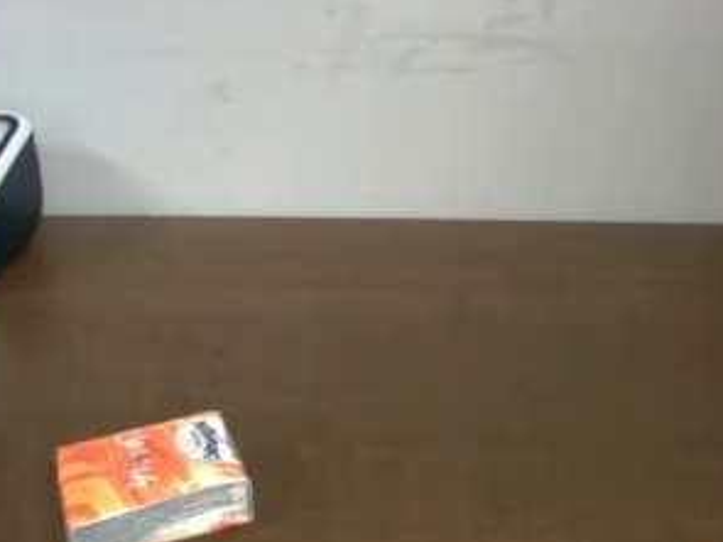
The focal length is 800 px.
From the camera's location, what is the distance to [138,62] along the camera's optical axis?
0.570 metres

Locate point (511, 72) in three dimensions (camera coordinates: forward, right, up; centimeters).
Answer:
(58.3, 10.3, 13.9)

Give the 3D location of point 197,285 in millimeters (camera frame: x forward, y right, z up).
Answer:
(520, -110, -10)

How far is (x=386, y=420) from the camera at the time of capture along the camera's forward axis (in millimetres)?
400

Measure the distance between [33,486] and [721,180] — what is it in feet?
1.729

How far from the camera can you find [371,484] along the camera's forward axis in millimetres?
357

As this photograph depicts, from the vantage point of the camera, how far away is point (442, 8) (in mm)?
562

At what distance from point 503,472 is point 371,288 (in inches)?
7.28

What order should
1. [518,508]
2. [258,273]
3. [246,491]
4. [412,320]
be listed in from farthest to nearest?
[258,273], [412,320], [518,508], [246,491]

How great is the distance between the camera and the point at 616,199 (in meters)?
0.630

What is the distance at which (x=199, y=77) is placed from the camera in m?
0.577

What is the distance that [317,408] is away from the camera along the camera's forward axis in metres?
0.405

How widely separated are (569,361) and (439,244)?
16.3 centimetres

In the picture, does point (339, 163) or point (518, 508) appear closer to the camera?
point (518, 508)

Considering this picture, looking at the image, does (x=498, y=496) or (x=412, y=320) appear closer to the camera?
(x=498, y=496)

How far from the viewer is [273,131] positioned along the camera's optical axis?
597 mm

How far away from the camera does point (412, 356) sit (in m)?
0.453

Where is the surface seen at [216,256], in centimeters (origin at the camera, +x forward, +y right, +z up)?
(56.3, -10.4, 1.0)

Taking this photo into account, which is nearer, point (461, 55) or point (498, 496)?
point (498, 496)

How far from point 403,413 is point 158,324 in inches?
6.50

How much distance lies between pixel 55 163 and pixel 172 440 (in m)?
0.353

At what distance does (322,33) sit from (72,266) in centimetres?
24.0

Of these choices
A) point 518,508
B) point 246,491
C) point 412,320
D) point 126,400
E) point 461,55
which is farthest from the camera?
point 461,55
